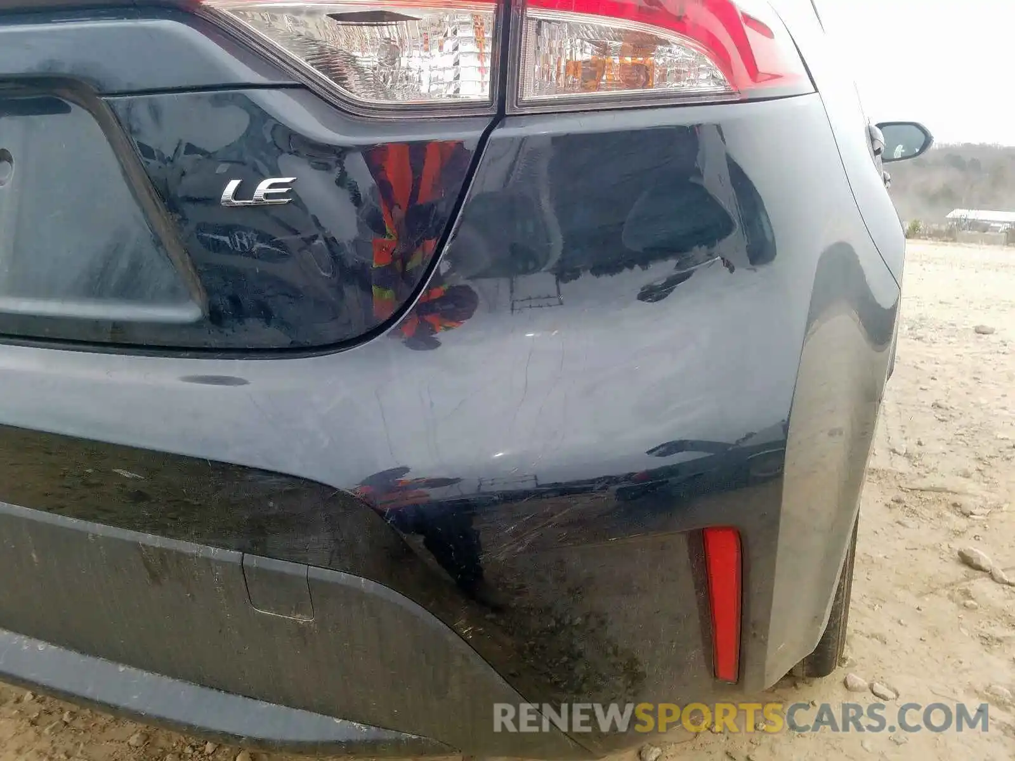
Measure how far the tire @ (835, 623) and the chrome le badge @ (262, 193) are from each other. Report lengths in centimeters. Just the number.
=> 107.9
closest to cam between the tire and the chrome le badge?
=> chrome le badge
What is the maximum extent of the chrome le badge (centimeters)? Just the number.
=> 6.8
